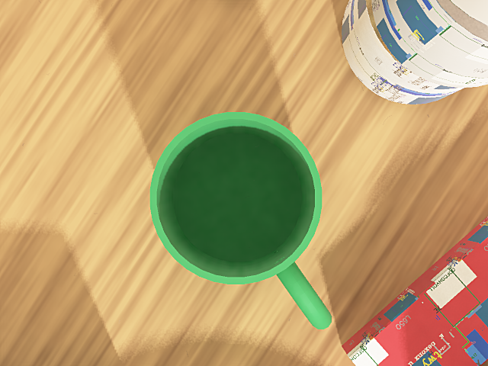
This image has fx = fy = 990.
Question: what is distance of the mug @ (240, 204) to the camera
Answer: 51.2cm.

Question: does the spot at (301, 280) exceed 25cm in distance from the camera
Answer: Yep.

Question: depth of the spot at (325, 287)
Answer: 51.6cm.

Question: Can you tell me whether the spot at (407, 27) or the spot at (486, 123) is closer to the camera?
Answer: The spot at (407, 27).

